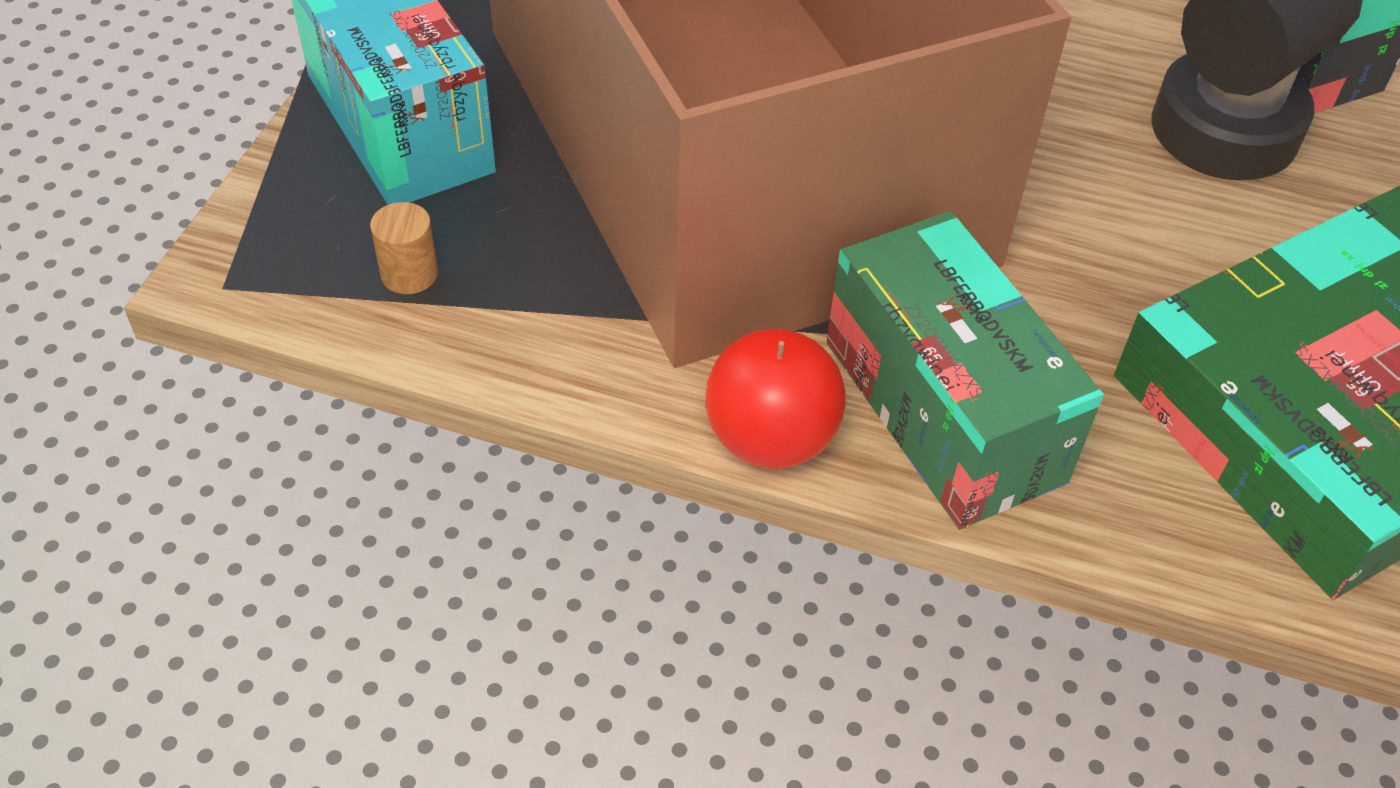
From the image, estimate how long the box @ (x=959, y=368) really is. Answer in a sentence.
The real-world length of the box @ (x=959, y=368) comes to approximately 15.2 centimetres.

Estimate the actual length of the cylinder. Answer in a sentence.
In the real world, the longest dimension of the cylinder is about 4.8 centimetres.

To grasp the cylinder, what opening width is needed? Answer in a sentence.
To fit around the cylinder, the fingers should spread 3.0 centimetres.

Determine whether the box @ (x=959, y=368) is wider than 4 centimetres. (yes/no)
yes

